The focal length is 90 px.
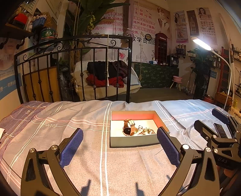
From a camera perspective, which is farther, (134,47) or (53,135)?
(134,47)

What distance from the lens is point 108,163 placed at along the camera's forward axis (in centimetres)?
20.2

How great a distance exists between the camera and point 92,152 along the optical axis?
23.4 centimetres

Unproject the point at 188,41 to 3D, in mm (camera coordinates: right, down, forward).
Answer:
(2327, -2067, 2019)

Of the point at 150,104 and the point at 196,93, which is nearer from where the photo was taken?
the point at 150,104

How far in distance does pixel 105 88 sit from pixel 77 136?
1283mm

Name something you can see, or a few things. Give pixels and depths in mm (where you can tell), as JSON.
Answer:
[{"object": "black iron bed rail", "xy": [72, 49], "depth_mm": 627}, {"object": "dark phone", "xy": [220, 130]}, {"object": "brown-strap watch", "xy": [128, 127], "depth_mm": 322}, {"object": "open shallow box", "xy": [133, 141], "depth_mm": 263}]

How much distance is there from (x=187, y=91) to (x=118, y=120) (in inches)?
115.16

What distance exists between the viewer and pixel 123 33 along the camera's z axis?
2.104 m

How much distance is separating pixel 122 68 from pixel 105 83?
503mm

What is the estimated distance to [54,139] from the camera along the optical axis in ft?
0.806

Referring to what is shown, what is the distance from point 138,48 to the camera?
250.3 centimetres

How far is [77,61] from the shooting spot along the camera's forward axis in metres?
1.679

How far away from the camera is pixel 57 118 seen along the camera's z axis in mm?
358

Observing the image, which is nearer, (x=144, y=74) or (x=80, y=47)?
(x=80, y=47)

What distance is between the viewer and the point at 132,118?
1.314 feet

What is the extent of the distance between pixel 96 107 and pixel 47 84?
629 millimetres

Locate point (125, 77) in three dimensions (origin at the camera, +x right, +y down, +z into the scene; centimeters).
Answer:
(10.1, -44.4, 162.3)
